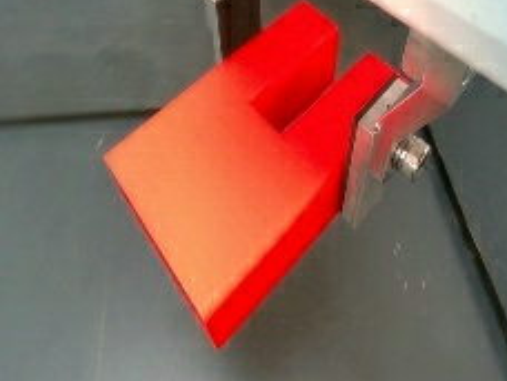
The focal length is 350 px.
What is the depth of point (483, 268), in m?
0.243
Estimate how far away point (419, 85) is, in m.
0.105
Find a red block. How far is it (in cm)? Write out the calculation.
Location: (239, 177)
Opposite edges: (160, 251), (389, 68)
Span in the image = sqrt((389 - 160)^2 + (251 - 68)^2) = 293 px
Physical span: about 10.4 cm
Depth = focal length * physical span / span in the image = 350 * 10.4 / 293 = 12.4 cm
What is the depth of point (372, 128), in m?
0.107
